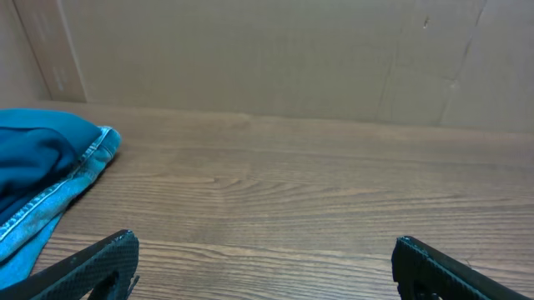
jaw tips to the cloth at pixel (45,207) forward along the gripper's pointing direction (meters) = 0.16
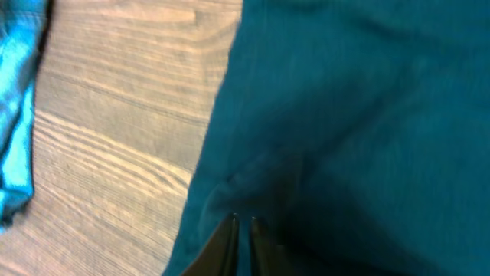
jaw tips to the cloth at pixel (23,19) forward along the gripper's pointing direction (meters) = 0.18
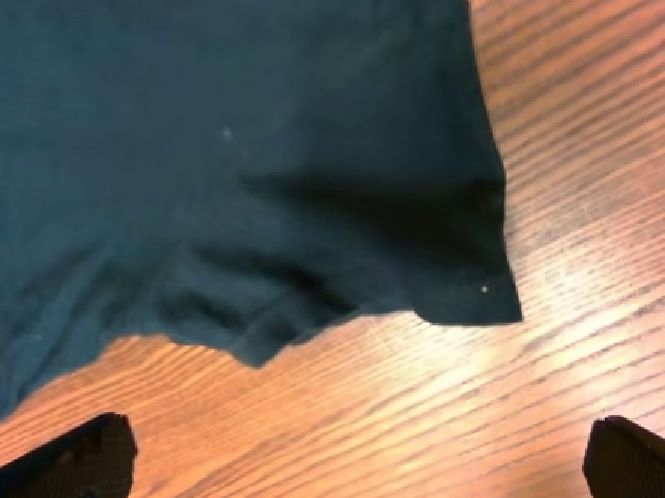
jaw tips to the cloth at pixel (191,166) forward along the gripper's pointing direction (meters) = 0.11
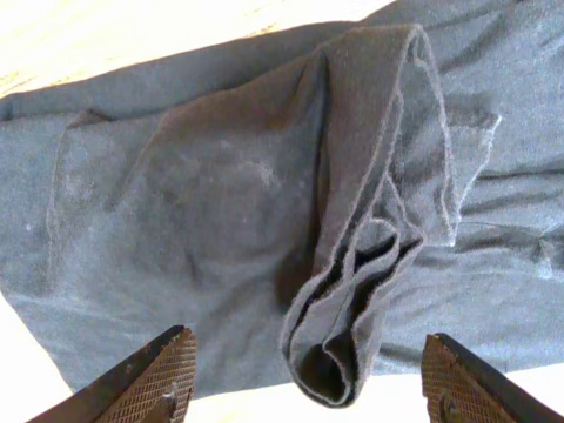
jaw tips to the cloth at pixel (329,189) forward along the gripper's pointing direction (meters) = 0.07
